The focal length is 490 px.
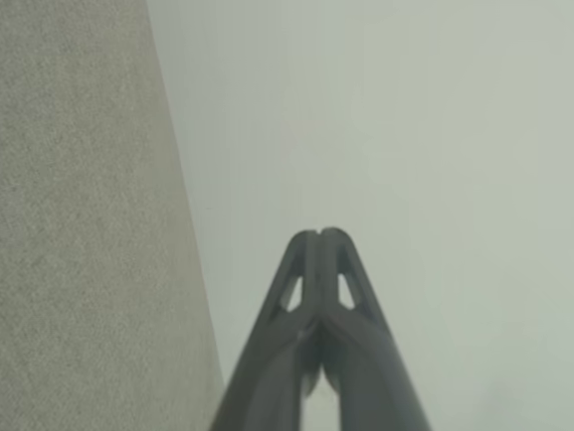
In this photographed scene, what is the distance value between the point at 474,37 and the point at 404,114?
0.414ft

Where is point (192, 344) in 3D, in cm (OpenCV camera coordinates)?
(-8.6, 11.8, 46.6)

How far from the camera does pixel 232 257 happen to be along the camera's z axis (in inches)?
30.98

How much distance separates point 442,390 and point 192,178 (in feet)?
2.070

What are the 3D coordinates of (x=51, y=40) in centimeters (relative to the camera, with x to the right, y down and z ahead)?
(-11.3, -8.5, 24.8)

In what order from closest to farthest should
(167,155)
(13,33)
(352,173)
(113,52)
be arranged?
(13,33) → (113,52) → (167,155) → (352,173)

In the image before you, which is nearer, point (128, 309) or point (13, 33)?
point (13, 33)

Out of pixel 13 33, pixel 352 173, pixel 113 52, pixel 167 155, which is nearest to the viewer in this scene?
pixel 13 33

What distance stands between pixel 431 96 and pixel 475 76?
60 millimetres

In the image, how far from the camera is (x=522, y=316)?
2.686 ft

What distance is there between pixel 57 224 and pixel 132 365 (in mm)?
123

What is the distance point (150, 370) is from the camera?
14.28 inches

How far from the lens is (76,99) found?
0.888 ft

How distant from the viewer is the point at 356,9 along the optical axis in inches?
22.23

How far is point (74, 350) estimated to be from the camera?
264 mm

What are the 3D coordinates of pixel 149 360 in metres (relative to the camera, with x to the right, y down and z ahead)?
(-0.097, 0.102, 0.363)

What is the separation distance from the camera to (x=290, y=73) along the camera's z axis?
61.3 cm

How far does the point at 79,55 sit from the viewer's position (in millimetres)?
274

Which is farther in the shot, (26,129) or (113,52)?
(113,52)

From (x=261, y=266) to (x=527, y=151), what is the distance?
43.2 centimetres

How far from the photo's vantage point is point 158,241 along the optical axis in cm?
39.0

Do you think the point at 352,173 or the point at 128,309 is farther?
the point at 352,173

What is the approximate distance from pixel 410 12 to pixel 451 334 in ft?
1.829
